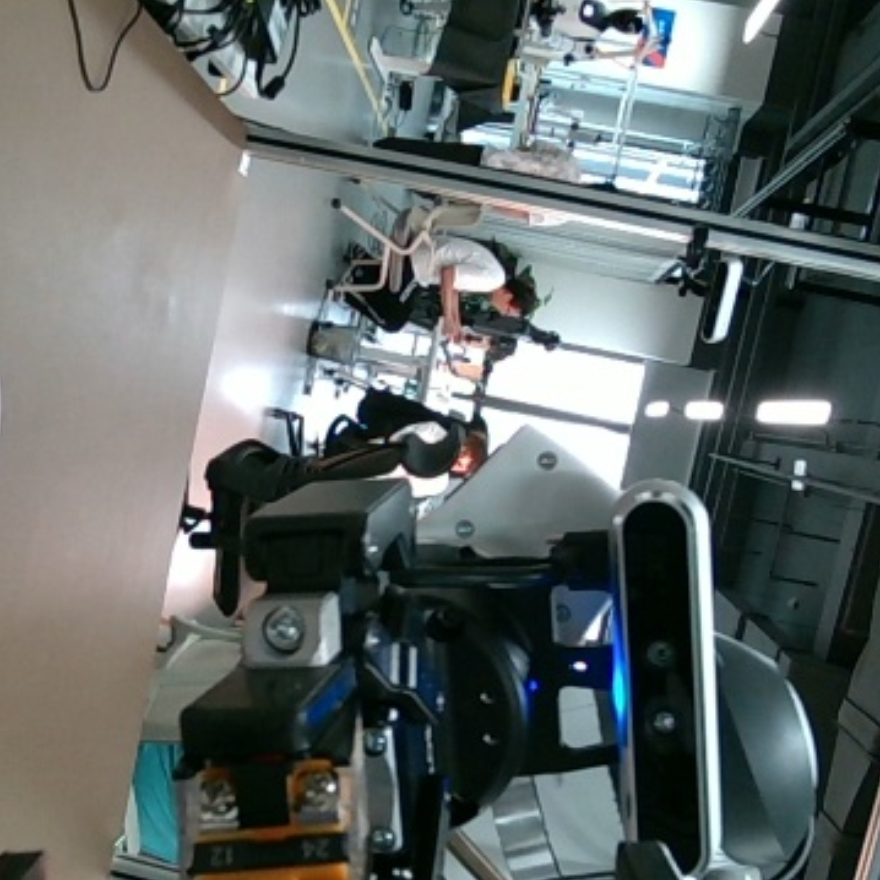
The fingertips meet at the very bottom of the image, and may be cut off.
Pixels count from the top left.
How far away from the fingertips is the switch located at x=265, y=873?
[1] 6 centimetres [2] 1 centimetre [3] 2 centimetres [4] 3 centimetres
[4] 3 centimetres
